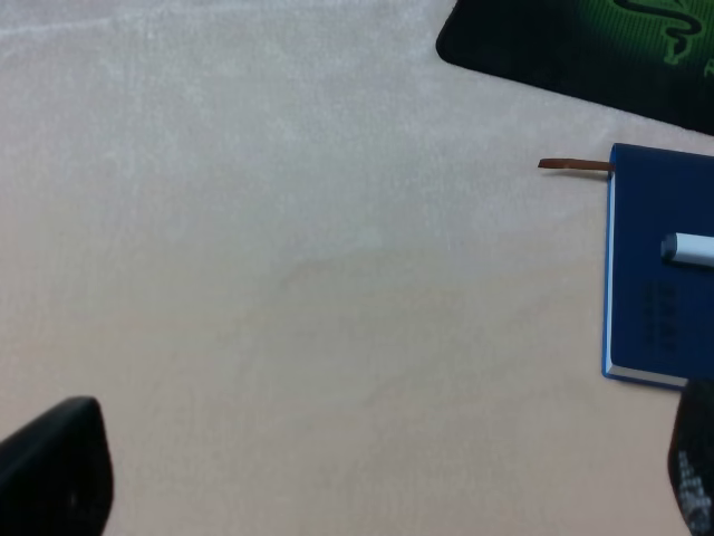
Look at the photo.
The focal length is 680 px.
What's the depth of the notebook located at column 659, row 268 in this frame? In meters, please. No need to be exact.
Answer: 0.38 m
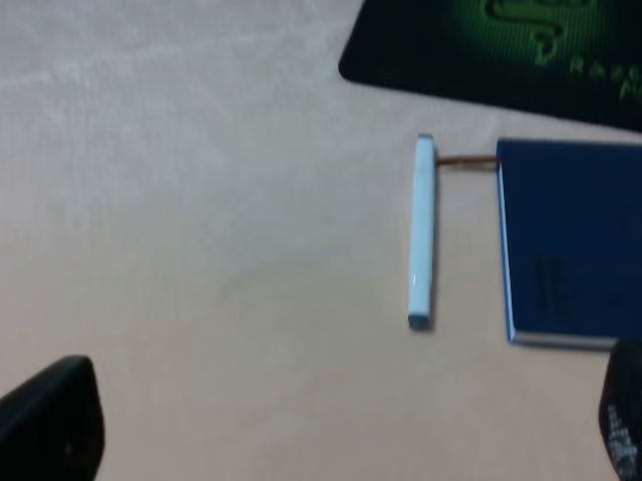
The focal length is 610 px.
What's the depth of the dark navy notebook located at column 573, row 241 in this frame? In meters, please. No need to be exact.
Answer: 0.39 m
